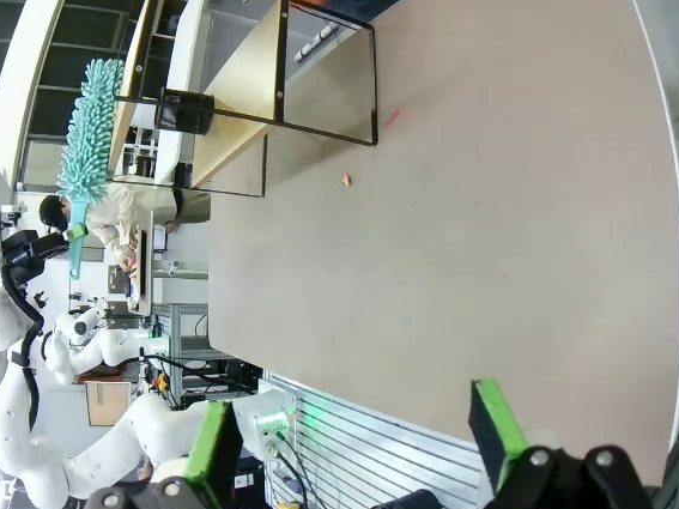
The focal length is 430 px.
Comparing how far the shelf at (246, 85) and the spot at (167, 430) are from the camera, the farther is the spot at (167, 430).
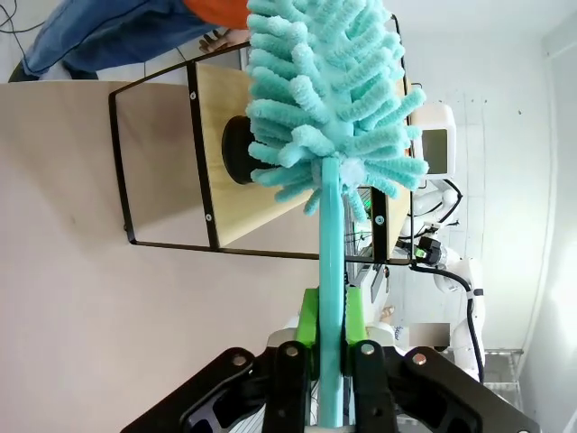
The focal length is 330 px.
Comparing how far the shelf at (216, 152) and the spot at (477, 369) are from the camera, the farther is the spot at (477, 369).
